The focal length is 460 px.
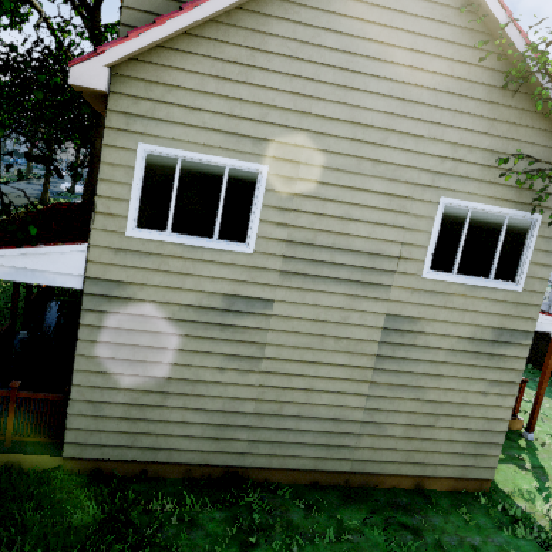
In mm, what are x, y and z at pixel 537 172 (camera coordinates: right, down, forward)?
(3999, -1636, 7457)

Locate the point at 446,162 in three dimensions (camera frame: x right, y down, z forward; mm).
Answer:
(2766, -1900, 7761)

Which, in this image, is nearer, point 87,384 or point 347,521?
point 87,384

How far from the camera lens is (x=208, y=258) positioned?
7.07 metres

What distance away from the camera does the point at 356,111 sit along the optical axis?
713 centimetres

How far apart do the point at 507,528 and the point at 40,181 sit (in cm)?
6831

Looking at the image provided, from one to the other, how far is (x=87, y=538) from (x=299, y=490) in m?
3.64

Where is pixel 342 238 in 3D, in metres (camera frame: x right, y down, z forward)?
(1.05, -0.64, 7.60)

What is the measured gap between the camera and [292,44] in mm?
6620

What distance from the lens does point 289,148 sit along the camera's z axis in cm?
700

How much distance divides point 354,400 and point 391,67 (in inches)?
220

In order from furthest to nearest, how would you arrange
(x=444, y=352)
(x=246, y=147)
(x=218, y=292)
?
(x=444, y=352), (x=218, y=292), (x=246, y=147)

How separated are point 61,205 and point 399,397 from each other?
399 inches

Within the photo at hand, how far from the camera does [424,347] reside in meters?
8.53

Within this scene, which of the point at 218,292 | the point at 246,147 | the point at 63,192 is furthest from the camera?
the point at 63,192

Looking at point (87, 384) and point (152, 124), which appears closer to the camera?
point (152, 124)

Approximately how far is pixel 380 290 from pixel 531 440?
739cm

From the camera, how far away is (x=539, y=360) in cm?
1851

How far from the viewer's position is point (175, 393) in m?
7.49

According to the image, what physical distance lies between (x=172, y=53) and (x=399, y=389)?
6766 mm

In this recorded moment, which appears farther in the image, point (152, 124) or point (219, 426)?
point (219, 426)

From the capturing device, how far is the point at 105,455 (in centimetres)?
742

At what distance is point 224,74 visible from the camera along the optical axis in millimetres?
6453
